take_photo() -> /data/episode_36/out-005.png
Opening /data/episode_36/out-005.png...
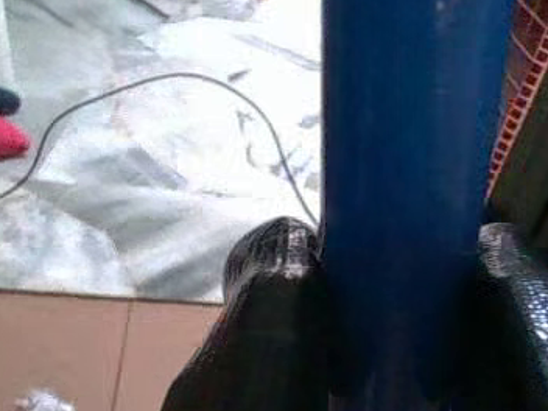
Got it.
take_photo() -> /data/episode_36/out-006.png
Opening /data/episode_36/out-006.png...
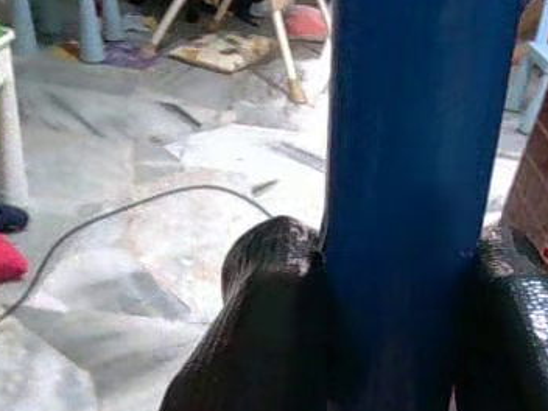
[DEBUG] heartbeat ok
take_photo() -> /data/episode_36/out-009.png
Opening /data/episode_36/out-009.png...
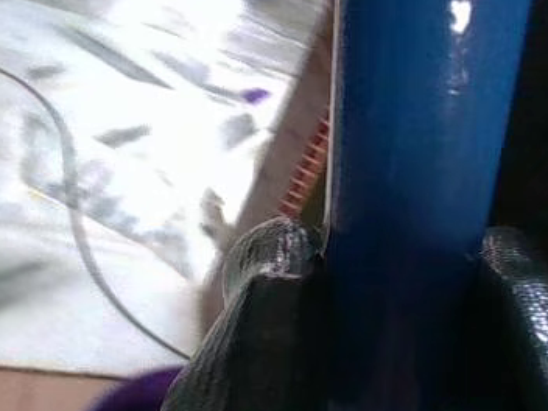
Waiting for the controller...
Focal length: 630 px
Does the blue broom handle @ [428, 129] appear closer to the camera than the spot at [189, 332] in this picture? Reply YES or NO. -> YES
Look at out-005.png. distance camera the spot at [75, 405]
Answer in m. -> roughly 0.96 meters
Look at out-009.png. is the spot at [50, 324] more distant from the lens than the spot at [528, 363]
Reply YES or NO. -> YES
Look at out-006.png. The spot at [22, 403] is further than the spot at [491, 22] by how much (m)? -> roughly 1.00 meters
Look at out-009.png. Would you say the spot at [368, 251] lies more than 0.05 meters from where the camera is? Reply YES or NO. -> YES
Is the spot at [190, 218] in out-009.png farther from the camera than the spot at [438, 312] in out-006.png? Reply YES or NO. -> YES
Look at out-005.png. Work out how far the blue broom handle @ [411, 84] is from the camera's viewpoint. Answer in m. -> roughly 0.07 meters
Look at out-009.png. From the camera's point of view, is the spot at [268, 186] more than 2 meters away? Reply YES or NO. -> NO
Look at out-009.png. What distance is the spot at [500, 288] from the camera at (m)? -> roughly 0.07 meters
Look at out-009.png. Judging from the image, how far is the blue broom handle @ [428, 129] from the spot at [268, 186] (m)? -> roughly 0.90 meters
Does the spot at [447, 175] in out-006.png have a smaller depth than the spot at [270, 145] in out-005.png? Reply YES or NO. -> YES
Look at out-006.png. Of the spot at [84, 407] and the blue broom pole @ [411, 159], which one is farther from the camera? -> the spot at [84, 407]
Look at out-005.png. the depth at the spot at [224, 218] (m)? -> roughly 1.33 meters
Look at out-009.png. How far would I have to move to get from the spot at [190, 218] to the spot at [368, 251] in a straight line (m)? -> roughly 1.31 meters
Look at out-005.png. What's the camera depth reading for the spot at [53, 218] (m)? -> roughly 1.27 meters
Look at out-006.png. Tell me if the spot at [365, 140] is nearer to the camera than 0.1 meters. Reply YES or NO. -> YES
